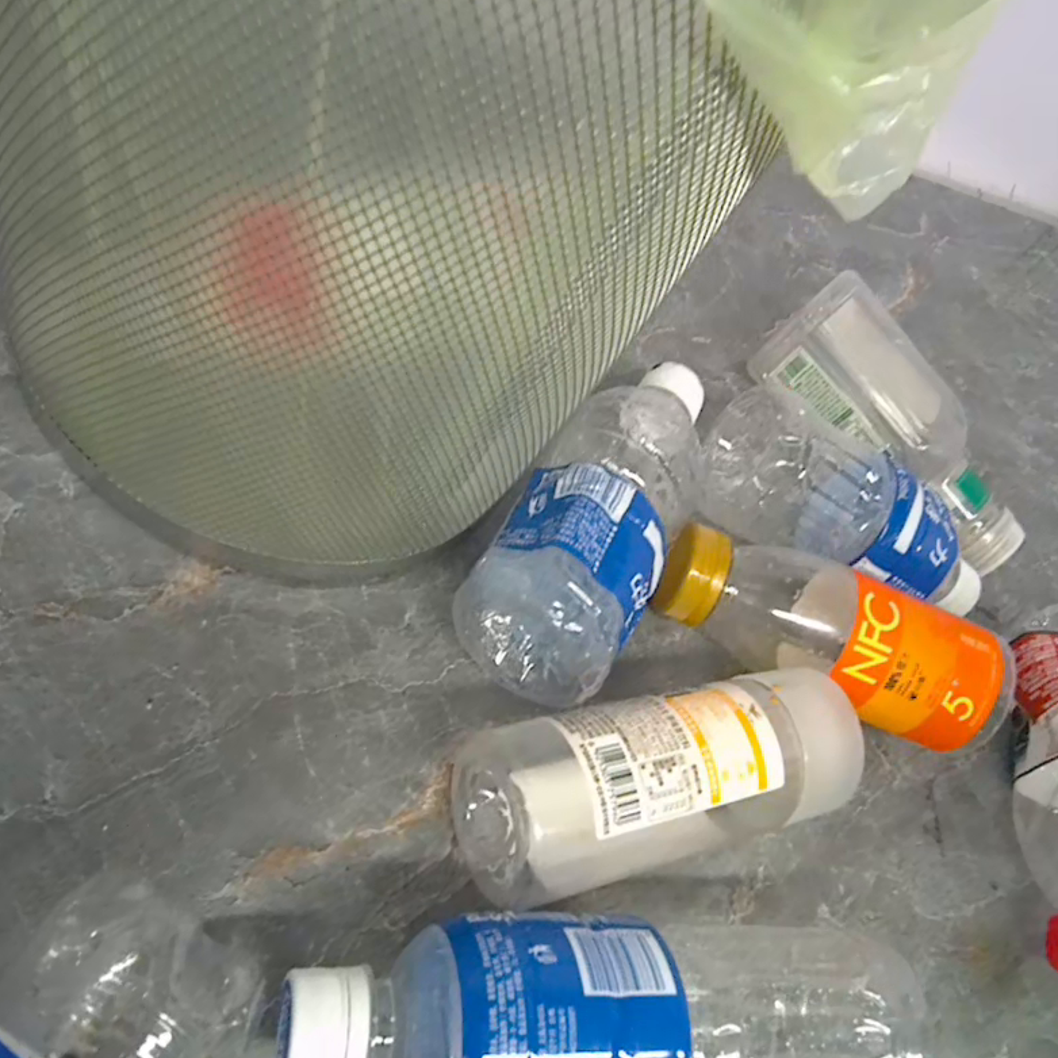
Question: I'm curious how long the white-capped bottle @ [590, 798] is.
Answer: 161 millimetres

